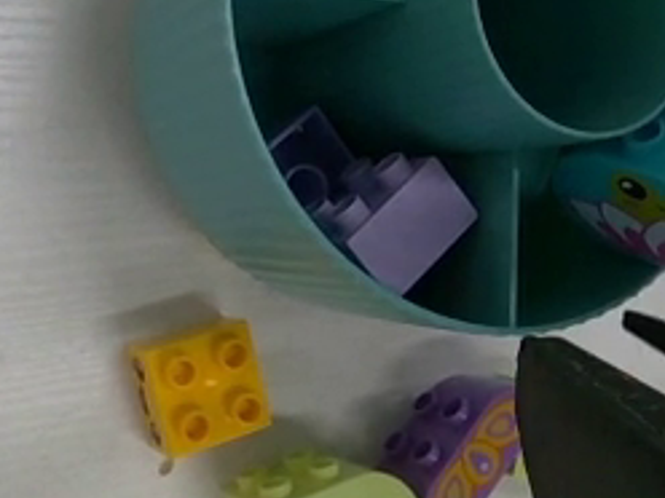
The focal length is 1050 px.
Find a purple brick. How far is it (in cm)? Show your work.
Pixel: (454, 448)
Endpoints: (406, 426), (490, 489)
Size in the image = sqrt((490 - 406)^2 + (489 - 426)^2) = 105 px
Physical size: about 3.3 cm
Distance from the camera = focal length * physical size / size in the image = 1050 * 3.3 / 105 = 33.0 cm
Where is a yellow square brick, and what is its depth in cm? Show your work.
Pixel: (197, 378)
Endpoints: (144, 405), (257, 372)
Size in the image = sqrt((257 - 144)^2 + (405 - 372)^2) = 118 px
Physical size: about 3.3 cm
Distance from the camera = focal length * physical size / size in the image = 1050 * 3.3 / 118 = 29.4 cm
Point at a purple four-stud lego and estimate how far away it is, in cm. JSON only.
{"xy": [395, 212], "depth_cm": 24.4}
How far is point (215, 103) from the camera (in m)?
0.225
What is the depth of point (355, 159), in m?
0.274
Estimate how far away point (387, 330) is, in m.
0.338
